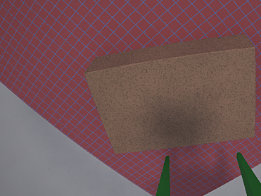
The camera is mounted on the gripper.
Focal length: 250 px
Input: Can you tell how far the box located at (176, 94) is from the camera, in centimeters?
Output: About 18.8cm.
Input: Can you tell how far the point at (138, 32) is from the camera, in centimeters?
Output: About 20.2cm.
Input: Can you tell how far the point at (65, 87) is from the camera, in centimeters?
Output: About 24.1cm.
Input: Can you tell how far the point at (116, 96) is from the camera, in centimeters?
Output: About 19.8cm.
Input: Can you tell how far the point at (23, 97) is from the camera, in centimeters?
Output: About 25.6cm.
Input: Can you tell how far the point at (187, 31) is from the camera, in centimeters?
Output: About 19.5cm.
